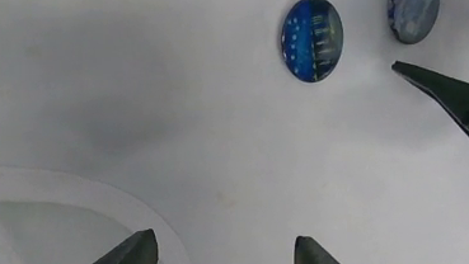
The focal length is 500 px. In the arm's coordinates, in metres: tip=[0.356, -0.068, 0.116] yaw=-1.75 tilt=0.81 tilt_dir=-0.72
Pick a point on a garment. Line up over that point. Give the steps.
Garment: pixel (122, 98)
Spot straight below the gripper: (131, 181)
Gap right in the image ≈ -0.003 m
Gap up in the image ≈ 0.039 m
Image right, in the arm's axes = (cos(yaw), sin(yaw)) = (cos(-1.75), sin(-1.75)) = (-0.178, -0.984)
Image up, in the arm's axes = (-sin(yaw), cos(yaw)) = (0.984, -0.178)
Move = gap right × image right + gap up × image up = -0.003 × (-0.178, -0.984) + 0.039 × (0.984, -0.178) = (0.039, -0.004) m
Target = tip + move = (0.356, -0.068) + (0.039, -0.004) = (0.395, -0.072) m
Distance to move = √(0.039² + (-0.004)²) = 0.039 m
Lined up before the move (within 0.02 m)? 0.039 ≥ 0.02, so no
